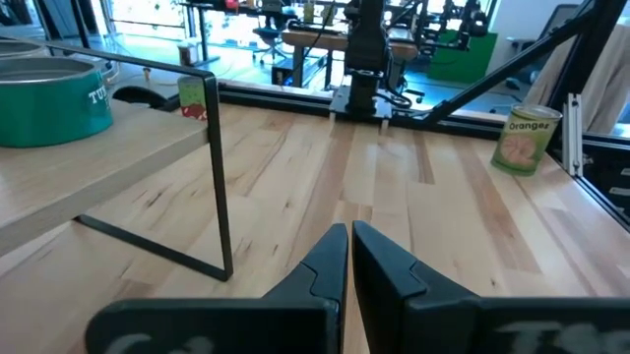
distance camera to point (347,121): 65 centimetres
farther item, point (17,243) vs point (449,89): point (449,89)
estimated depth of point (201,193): 39 centimetres
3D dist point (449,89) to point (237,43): 258 centimetres
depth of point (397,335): 6 centimetres
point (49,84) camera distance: 16 centimetres
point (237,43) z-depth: 393 centimetres
